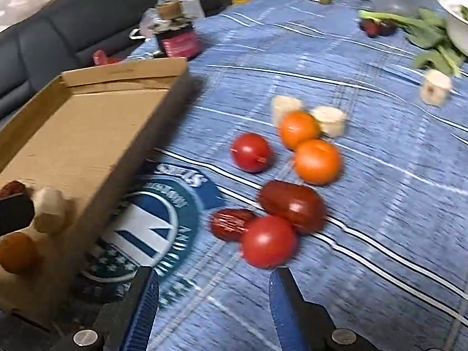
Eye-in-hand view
To grasp the tomato seen at (269, 241), the gripper must open about 3.2 centimetres.
Of the cardboard tray seen at (83, 136) and the tomato seen at (269, 241), the more remote from the camera is the cardboard tray.
